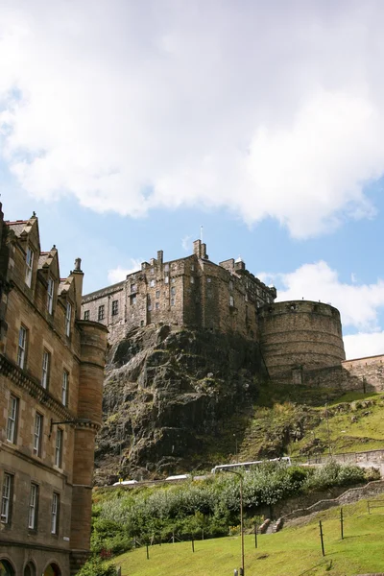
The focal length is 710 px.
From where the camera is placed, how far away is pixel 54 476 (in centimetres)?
2559

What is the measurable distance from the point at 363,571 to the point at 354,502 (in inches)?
857

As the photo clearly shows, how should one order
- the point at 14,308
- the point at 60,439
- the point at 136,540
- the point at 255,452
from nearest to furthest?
the point at 14,308 < the point at 60,439 < the point at 136,540 < the point at 255,452

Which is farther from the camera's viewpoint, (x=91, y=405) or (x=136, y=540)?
(x=136, y=540)

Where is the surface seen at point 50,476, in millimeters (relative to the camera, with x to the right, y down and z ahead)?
(-5008, 6672, 25156)

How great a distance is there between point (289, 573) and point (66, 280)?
16861mm

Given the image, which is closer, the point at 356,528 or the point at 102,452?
the point at 356,528

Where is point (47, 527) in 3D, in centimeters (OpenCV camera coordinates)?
(-499, 827, 2455)

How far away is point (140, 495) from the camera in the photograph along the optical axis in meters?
63.5

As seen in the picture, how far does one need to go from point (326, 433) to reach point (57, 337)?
5227 cm

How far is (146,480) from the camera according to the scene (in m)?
71.1

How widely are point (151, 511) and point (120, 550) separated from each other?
5798 millimetres

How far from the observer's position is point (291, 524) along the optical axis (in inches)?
1975

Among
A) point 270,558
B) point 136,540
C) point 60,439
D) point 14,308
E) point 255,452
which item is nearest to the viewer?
point 14,308

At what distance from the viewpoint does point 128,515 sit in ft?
189

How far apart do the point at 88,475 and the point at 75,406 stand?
9.10ft

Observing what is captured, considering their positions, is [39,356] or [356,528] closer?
[39,356]

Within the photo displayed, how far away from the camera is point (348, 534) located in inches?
1547

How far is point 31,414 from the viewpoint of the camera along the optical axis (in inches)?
936

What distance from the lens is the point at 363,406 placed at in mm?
78188

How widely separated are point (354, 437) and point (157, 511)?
23.2 metres

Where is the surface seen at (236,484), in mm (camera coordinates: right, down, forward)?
(3623, 15932, 57719)

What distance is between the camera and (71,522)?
88.9ft
